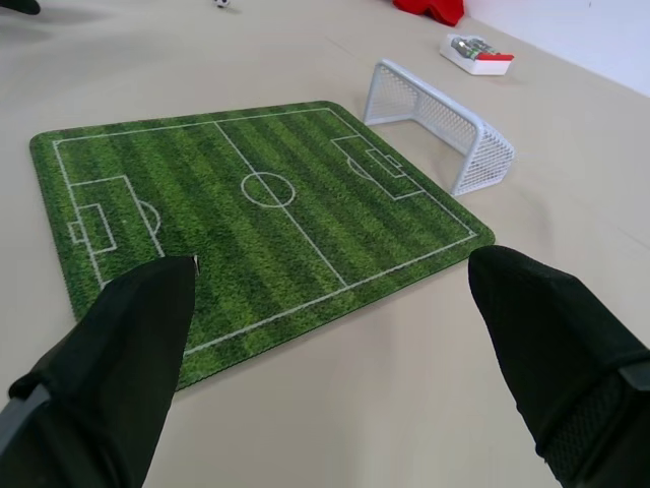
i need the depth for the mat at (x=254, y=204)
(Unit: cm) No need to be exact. 24 centimetres
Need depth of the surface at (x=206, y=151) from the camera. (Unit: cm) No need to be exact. 27 centimetres
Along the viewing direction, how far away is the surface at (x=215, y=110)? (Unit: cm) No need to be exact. 31 centimetres
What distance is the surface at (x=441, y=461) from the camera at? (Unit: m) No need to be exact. 0.15 metres
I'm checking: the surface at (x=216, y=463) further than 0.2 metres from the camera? nope
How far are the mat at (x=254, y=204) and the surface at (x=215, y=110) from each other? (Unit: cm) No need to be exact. 12 centimetres
